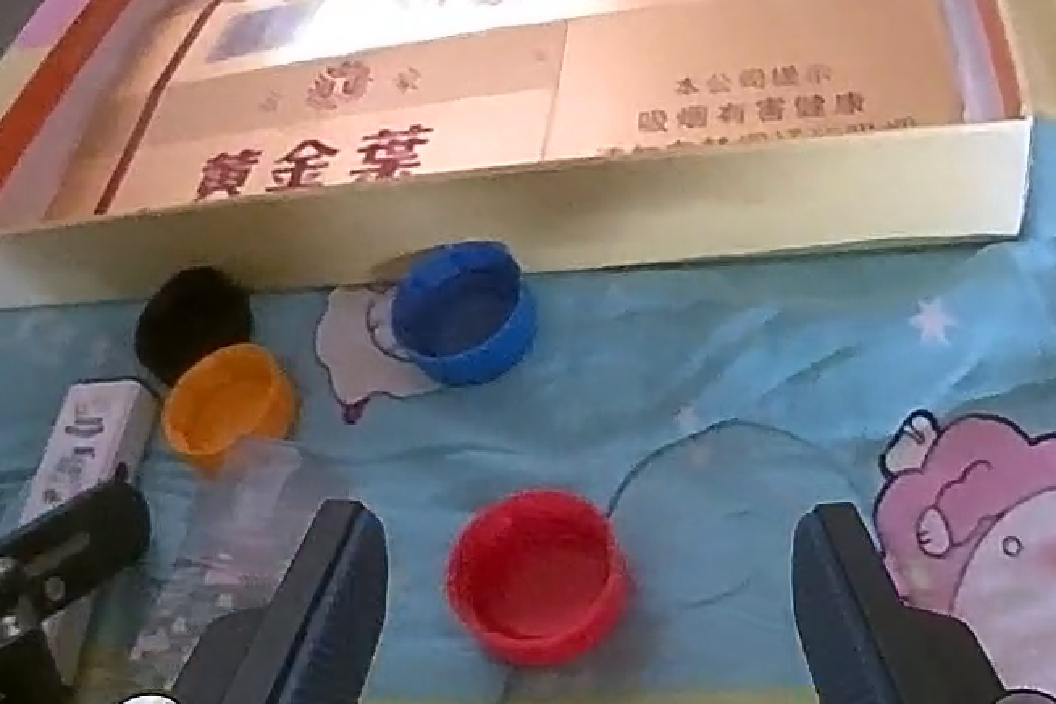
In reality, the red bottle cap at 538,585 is 1.2 inches wide.
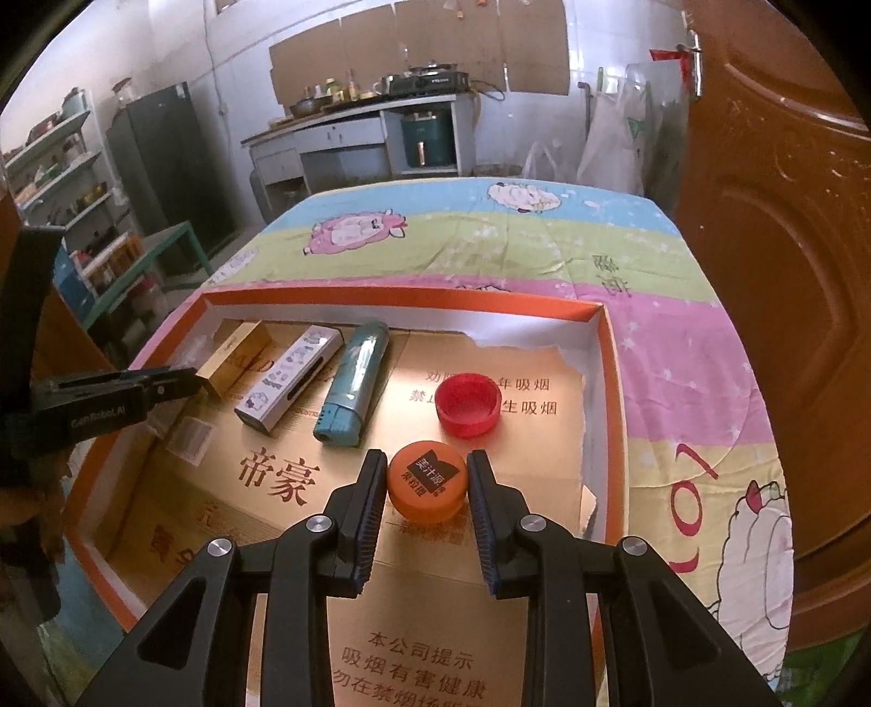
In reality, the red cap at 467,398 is 1.2 inches wide.
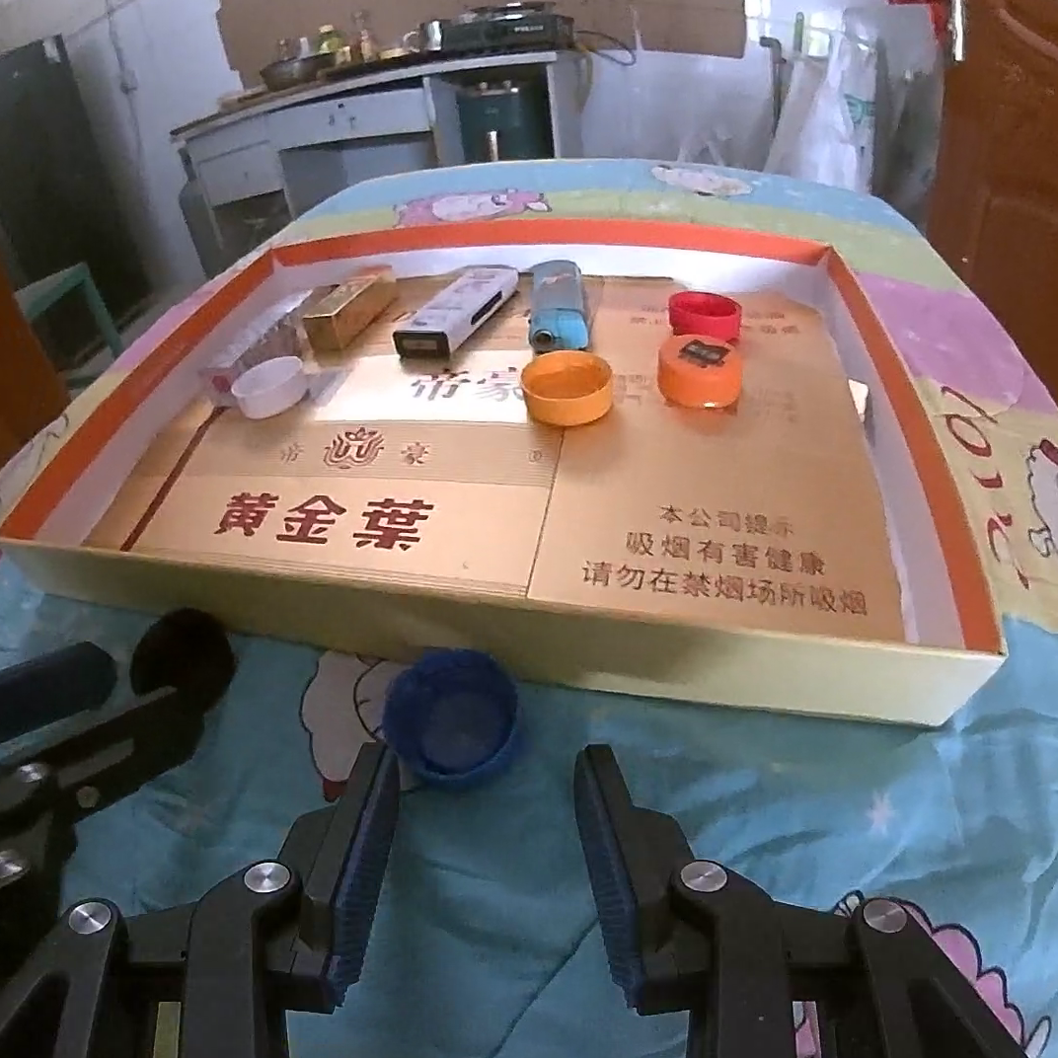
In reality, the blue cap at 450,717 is 1.2 inches wide.
